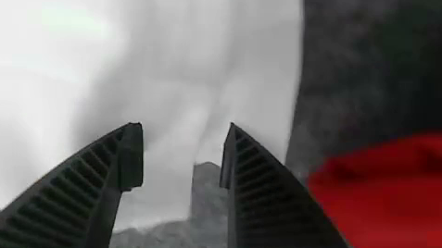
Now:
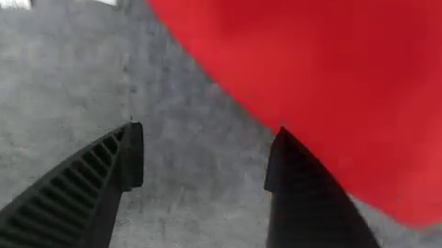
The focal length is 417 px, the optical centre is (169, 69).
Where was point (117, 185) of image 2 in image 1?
on the gripper
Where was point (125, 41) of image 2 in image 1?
hidden
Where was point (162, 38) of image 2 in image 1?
hidden
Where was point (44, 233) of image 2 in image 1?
on the gripper
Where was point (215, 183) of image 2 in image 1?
out of view
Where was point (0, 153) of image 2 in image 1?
out of view
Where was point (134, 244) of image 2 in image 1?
out of view
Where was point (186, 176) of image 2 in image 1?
out of view
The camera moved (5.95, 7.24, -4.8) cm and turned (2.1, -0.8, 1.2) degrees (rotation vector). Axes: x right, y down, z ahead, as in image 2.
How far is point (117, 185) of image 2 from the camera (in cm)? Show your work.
Same point in image 1: it moves with the camera, so can't triangulate
Depth ~ 11.5 cm
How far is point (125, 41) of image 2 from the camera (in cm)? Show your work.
Same point in image 1: hidden, so can't triangulate
Depth ~ 20.5 cm
